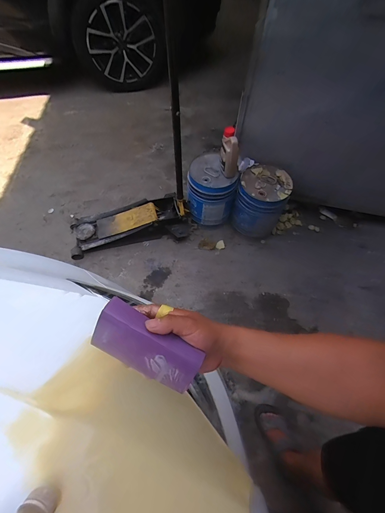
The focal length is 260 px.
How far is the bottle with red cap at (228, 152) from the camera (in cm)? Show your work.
Edge pixels: (229, 126), (229, 178)
True span ≈ 25.2 cm
Apparent span = 178 - 126 = 52 px
Depth = focal length · true span / apparent span = 260 · 25.2 / 52 = 126.0 cm
